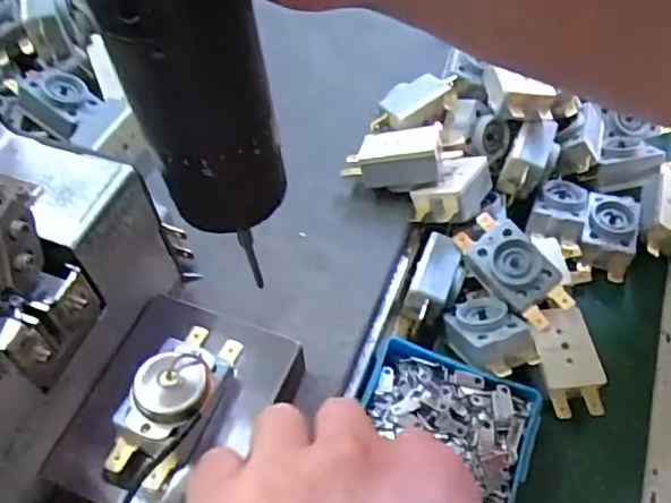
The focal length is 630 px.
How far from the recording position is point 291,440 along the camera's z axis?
0.186 meters

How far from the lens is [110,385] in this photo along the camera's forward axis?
241 millimetres

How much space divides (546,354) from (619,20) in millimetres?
148

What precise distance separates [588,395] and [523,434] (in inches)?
1.59

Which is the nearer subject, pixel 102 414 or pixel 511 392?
pixel 102 414

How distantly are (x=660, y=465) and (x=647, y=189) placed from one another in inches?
5.88

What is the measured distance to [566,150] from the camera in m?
0.340

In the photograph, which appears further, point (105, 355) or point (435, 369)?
point (435, 369)

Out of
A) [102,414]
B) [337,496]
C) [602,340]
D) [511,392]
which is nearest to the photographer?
[337,496]

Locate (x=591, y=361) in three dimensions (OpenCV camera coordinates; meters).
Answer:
(0.112, 0.049, 0.278)

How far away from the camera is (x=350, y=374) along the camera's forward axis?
10.72 inches

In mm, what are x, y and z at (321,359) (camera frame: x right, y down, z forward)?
(-6, 46, 269)

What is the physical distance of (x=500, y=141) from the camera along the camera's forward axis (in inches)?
13.18

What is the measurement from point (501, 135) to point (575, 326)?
0.108 metres

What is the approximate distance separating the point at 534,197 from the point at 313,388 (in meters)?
0.160

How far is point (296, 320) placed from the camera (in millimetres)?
280

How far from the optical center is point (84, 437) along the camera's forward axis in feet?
0.748

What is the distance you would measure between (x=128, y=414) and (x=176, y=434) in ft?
0.060

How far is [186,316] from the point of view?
0.834 feet

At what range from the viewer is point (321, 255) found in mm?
302

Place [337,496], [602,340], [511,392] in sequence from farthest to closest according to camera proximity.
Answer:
[602,340] → [511,392] → [337,496]

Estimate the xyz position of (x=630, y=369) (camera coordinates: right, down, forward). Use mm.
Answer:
(140, 56, 299)

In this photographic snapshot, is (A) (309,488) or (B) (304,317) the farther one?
(B) (304,317)
